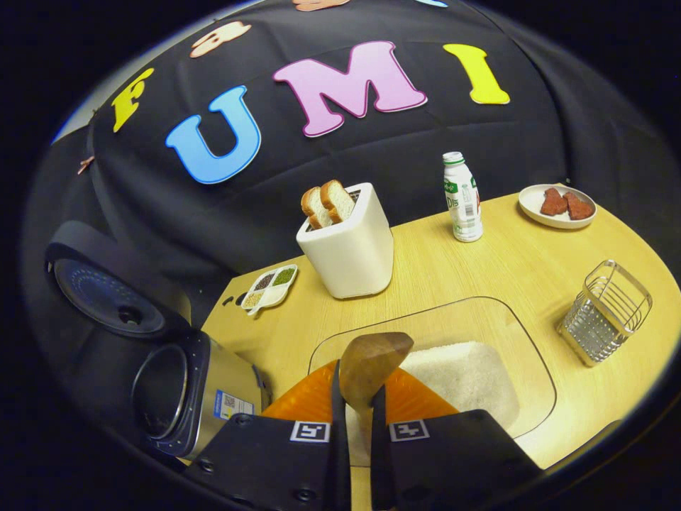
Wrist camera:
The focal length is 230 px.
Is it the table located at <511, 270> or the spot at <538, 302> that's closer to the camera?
spot at <538, 302>

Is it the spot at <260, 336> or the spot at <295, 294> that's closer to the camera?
spot at <260, 336>

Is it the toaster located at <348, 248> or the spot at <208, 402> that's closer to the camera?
spot at <208, 402>

